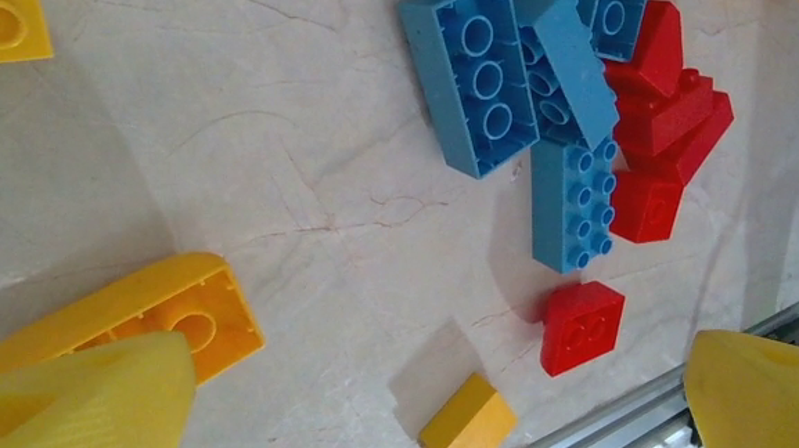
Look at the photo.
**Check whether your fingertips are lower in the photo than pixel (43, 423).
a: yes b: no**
b

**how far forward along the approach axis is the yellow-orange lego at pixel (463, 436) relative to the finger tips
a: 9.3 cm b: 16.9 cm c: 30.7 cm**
a

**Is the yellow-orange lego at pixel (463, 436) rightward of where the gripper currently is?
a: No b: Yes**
b

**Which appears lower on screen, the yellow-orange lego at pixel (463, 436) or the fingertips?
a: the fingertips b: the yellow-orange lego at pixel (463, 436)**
b

